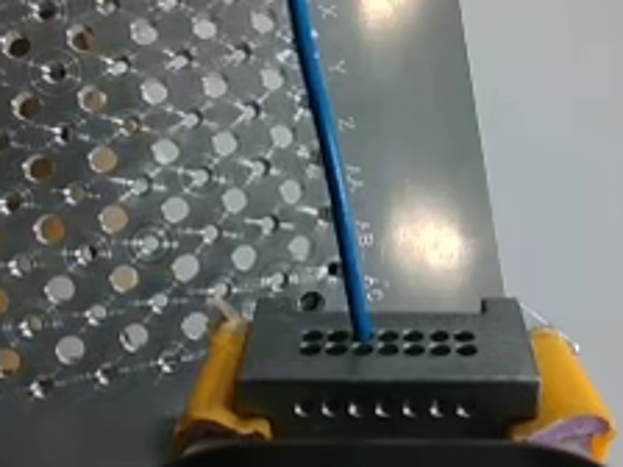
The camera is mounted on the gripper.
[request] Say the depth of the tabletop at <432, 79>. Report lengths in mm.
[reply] about 300 millimetres
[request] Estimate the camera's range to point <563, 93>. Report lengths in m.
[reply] about 0.316 metres
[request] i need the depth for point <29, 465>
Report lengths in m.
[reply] about 0.278 metres
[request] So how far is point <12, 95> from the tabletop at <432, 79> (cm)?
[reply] about 14.1 centimetres
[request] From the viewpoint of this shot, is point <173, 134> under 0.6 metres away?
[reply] yes
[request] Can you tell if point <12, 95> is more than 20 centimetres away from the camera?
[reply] yes
